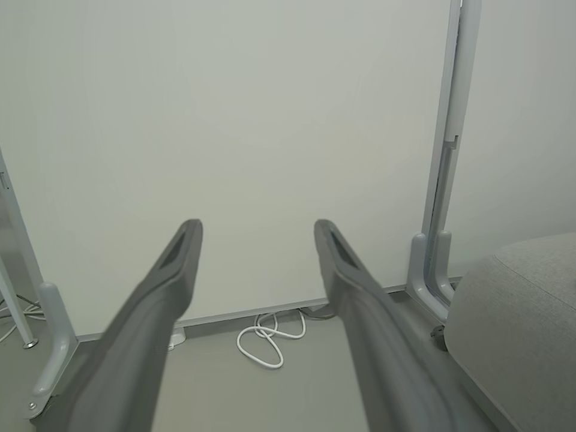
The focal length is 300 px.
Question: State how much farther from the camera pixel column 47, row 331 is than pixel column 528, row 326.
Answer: 389 mm

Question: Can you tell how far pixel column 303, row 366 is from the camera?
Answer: 726 mm

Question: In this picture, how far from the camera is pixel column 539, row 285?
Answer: 457 mm

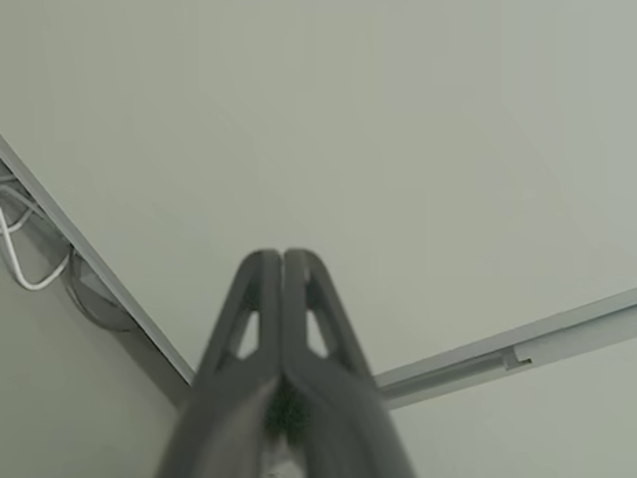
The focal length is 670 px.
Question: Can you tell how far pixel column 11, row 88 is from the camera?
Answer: 716 mm

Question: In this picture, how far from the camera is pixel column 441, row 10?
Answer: 659 mm

